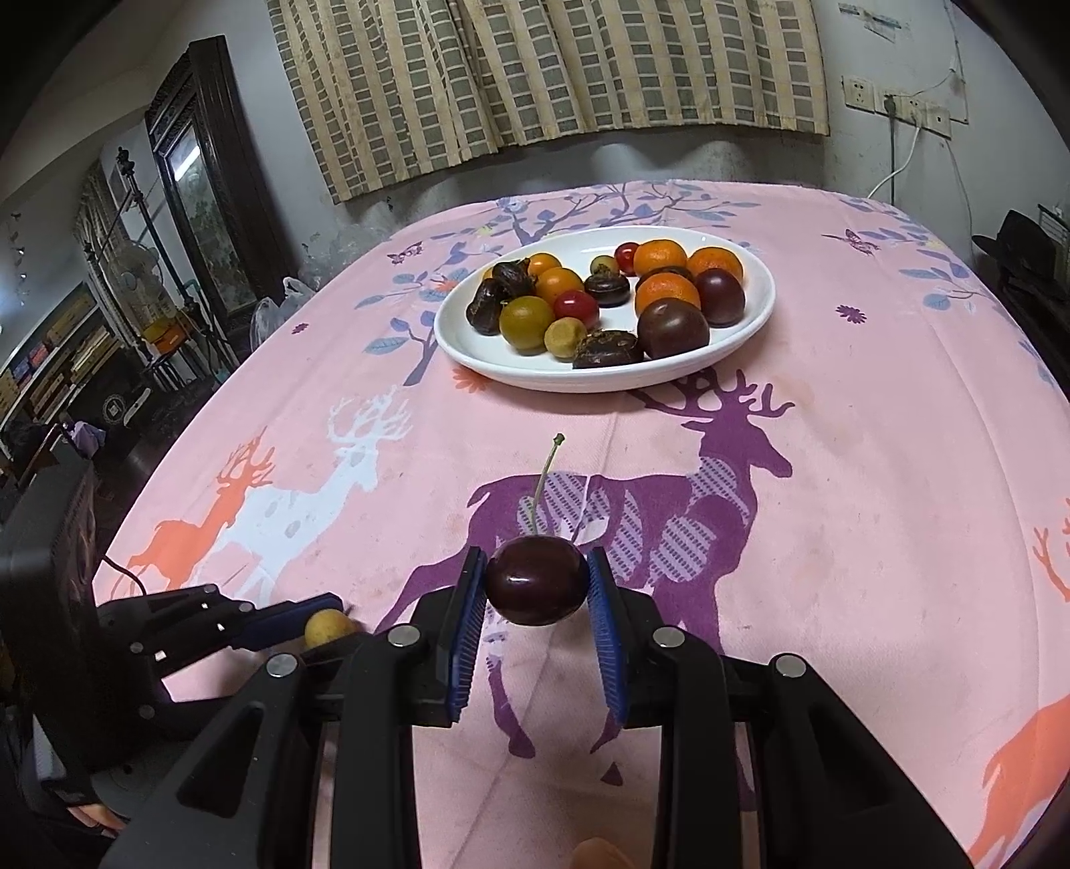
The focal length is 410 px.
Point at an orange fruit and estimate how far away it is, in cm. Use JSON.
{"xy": [667, 285], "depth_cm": 23.1}
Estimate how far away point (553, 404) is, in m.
0.24
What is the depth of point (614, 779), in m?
0.11
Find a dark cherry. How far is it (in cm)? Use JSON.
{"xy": [536, 577], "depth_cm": 11.2}
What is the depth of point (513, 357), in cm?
27.9
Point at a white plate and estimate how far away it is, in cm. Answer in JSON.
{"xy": [636, 375], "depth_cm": 19.8}
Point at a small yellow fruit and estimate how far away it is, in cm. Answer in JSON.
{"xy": [325, 626], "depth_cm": 15.2}
